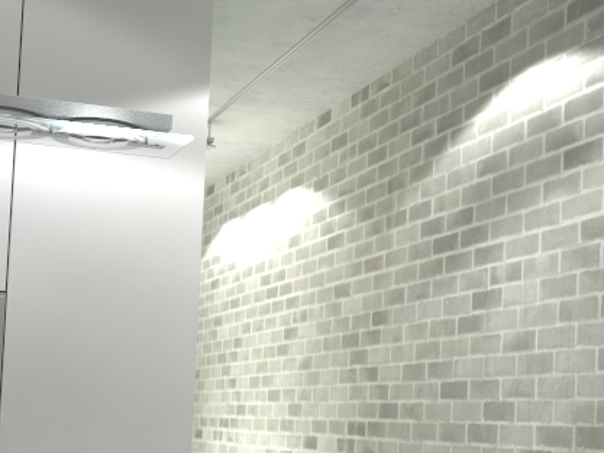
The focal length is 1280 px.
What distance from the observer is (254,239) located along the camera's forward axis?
8.13 meters

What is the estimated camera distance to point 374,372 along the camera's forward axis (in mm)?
5998

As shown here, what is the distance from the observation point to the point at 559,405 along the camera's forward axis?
436cm

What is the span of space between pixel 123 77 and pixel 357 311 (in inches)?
78.7

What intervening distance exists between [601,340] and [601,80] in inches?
34.5

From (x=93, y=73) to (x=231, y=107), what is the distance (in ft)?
7.64

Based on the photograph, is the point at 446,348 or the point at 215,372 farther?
the point at 215,372

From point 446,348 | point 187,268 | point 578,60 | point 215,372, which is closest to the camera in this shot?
point 578,60

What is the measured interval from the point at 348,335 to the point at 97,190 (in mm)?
2037

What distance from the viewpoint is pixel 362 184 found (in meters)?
6.38

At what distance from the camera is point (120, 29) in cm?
483

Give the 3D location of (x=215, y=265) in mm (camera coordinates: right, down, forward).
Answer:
(-608, 277, 9006)

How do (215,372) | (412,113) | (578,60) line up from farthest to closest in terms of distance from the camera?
(215,372) > (412,113) > (578,60)

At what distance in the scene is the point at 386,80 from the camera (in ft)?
20.4

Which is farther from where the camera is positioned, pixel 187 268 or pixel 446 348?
pixel 446 348

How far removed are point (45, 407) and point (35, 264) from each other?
513mm

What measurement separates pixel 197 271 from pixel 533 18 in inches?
61.5

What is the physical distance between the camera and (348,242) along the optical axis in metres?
6.50

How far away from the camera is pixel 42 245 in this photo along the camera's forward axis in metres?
4.63

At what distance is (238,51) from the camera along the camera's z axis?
6.01m

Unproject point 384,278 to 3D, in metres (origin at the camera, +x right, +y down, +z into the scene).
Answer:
(0.39, 0.24, 5.99)

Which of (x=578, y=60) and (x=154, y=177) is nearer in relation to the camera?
(x=578, y=60)

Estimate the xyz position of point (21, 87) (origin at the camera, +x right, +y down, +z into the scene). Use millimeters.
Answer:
(-1007, -494, 4679)
